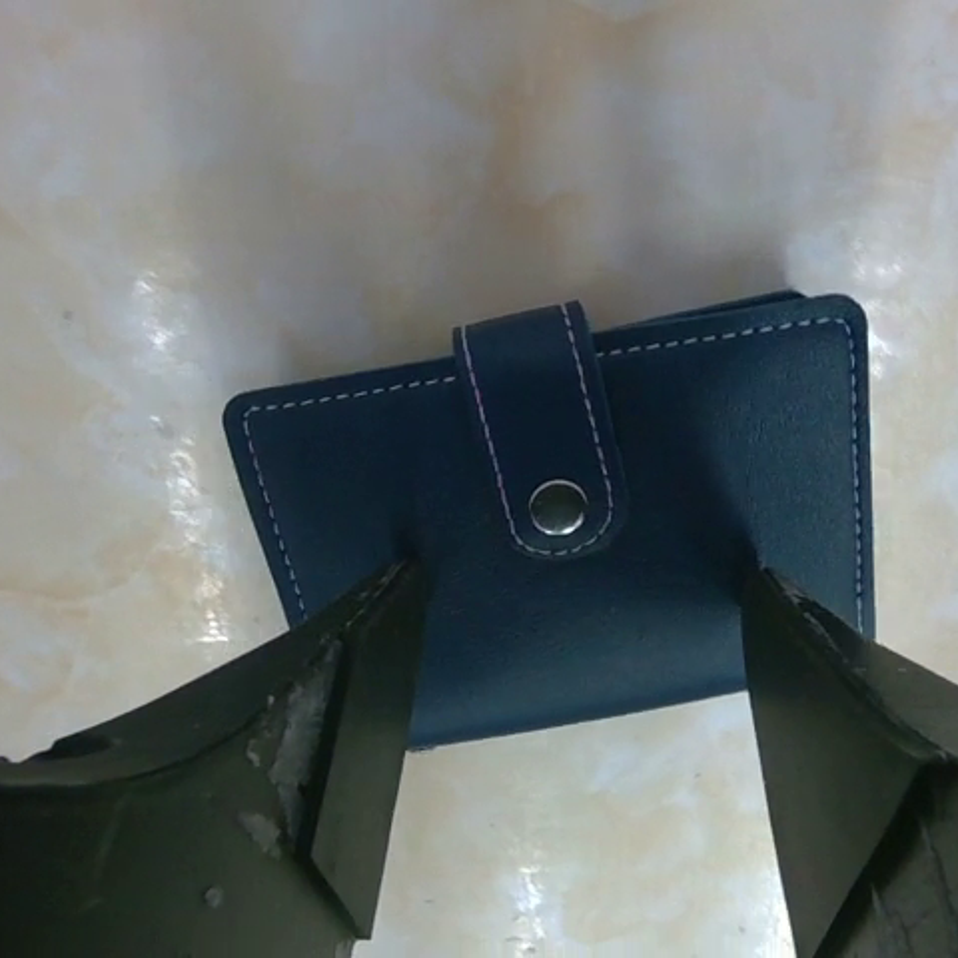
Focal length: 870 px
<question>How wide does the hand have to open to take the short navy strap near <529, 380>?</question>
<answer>Probably around 2.0 centimeters.</answer>
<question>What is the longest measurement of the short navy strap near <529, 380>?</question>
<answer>I'd put the short navy strap near <529, 380> at 3.9 centimeters.</answer>
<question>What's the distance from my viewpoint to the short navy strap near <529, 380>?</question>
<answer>13.0 centimeters.</answer>
